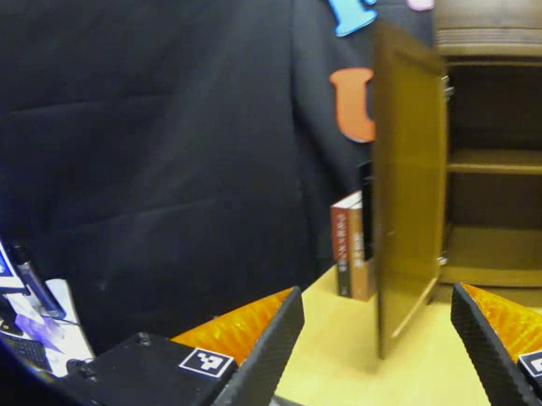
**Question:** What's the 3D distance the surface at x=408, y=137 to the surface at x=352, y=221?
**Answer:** 11.8in

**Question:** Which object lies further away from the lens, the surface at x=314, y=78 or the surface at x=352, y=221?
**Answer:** The surface at x=314, y=78

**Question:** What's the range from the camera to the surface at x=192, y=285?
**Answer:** 35.3in

